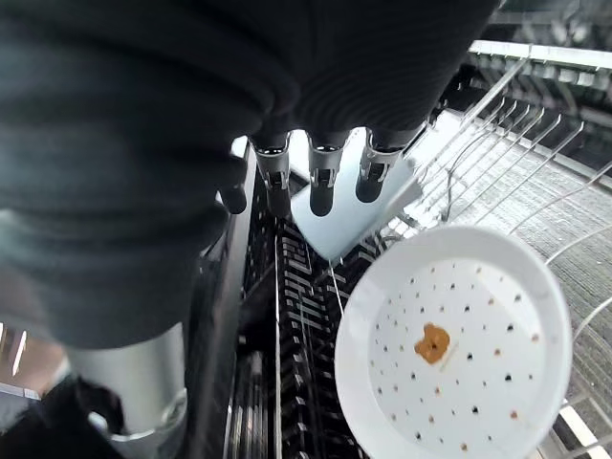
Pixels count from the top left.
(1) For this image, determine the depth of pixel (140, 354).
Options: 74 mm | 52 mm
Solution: 74 mm
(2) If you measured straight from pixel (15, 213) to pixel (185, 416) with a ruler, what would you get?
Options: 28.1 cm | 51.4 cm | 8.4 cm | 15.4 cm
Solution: 8.4 cm
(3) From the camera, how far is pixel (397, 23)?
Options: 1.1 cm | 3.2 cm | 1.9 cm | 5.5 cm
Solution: 5.5 cm
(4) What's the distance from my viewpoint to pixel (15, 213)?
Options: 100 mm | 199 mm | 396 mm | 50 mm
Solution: 50 mm
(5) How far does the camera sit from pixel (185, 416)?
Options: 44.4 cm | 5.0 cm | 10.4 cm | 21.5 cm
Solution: 10.4 cm
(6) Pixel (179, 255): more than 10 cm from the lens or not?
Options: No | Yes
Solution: No
